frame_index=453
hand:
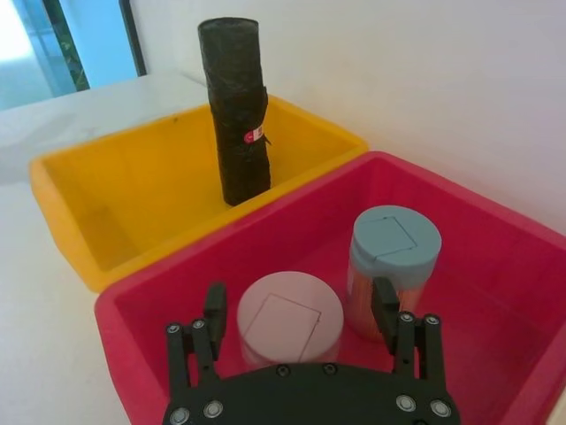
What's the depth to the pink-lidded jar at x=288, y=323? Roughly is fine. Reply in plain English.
Around 157 mm.
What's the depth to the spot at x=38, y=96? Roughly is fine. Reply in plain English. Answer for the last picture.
The camera is 2208 mm from the spot at x=38, y=96.
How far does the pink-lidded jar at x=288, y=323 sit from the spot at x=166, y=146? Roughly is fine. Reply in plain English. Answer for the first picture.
Around 267 mm, point to point.
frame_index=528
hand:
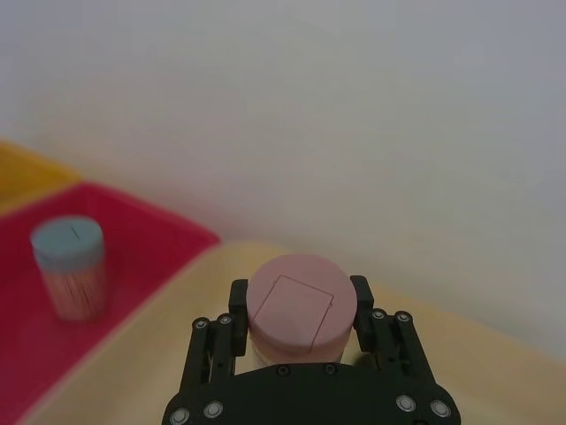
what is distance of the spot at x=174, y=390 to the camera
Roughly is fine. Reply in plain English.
The spot at x=174, y=390 sits about 277 mm away.
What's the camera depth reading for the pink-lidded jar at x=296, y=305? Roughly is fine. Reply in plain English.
I'd say 148 mm.
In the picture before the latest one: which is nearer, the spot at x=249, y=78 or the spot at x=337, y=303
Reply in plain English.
The spot at x=337, y=303 is closer.
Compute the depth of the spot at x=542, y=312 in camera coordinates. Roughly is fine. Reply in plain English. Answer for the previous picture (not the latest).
I'd estimate 233 mm.
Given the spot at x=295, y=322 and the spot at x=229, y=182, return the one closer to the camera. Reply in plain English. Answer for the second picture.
Closer: the spot at x=295, y=322
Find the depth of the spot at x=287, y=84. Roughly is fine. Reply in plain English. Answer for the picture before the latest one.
I'd say 443 mm.
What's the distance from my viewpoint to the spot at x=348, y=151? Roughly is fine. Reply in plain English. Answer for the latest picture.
316 mm.
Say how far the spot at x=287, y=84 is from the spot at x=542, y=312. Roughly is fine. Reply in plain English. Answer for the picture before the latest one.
354 mm or so.
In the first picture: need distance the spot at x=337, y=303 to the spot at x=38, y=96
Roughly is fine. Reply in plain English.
2706 mm
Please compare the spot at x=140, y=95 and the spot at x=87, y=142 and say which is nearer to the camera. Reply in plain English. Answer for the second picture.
The spot at x=140, y=95, I think.
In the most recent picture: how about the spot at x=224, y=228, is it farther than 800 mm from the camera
No
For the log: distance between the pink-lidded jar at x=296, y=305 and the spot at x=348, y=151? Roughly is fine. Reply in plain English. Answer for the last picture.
roughly 201 mm
